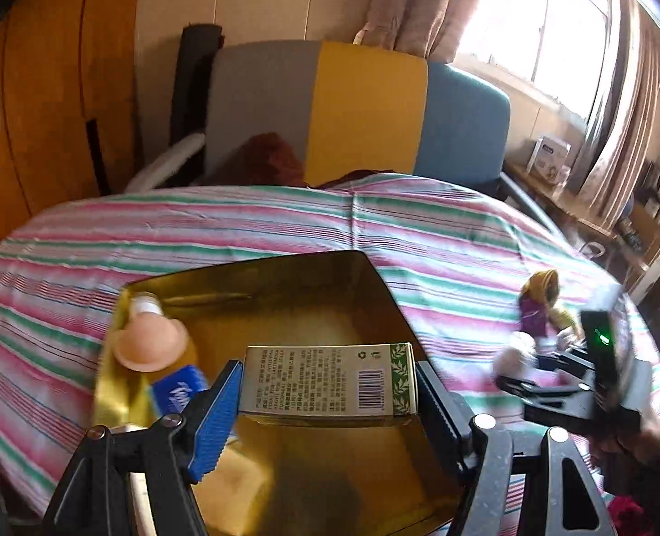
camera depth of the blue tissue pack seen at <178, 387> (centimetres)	18.9
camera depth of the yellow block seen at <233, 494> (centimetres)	11.7
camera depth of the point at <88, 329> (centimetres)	24.2
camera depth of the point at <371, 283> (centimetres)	29.2
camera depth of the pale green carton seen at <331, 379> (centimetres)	9.7
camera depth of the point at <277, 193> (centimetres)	49.0
